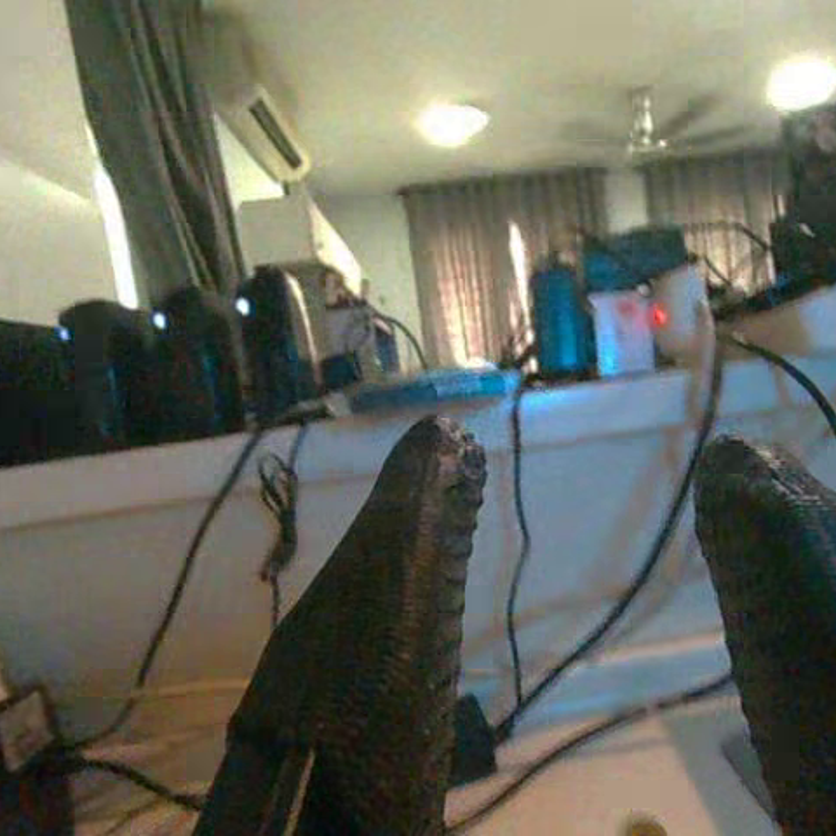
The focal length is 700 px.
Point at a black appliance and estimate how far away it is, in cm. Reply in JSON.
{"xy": [279, 326], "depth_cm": 51.0}
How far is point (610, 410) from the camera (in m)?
0.474
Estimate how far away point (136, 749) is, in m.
0.465
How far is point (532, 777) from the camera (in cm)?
44.2
